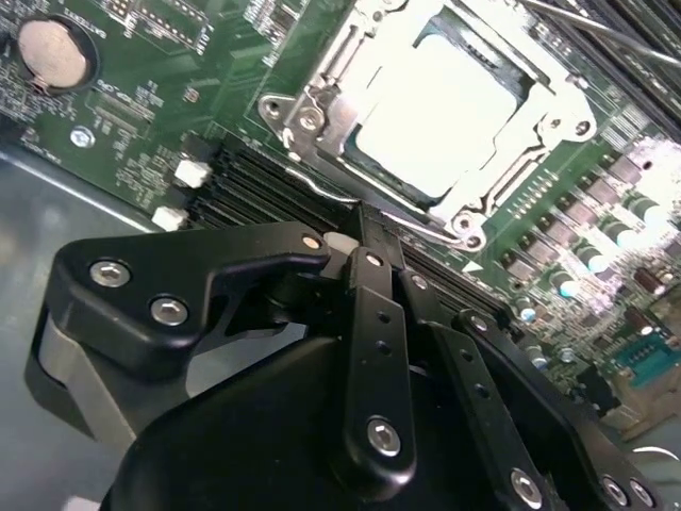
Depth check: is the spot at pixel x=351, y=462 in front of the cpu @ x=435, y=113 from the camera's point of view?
yes
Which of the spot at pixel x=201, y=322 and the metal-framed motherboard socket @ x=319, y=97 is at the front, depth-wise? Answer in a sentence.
Of the two, the spot at pixel x=201, y=322 and the metal-framed motherboard socket @ x=319, y=97, the one nearest the camera is the spot at pixel x=201, y=322.
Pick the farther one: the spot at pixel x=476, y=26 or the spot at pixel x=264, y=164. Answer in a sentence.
Of the spot at pixel x=476, y=26 and the spot at pixel x=264, y=164, the one sitting further away is the spot at pixel x=264, y=164.
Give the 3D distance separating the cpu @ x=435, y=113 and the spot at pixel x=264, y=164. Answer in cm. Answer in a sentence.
As the crow flies, the cpu @ x=435, y=113 to the spot at pixel x=264, y=164 is 6.2 cm.
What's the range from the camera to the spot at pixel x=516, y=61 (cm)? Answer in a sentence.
In camera coordinates, the spot at pixel x=516, y=61 has a depth of 13.5 cm.
